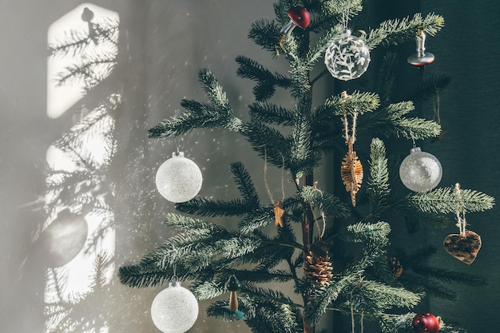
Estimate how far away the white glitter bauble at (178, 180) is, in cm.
119.4
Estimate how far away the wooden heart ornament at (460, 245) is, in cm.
124.5
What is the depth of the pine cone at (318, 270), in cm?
117.0
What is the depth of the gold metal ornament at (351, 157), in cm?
117.4
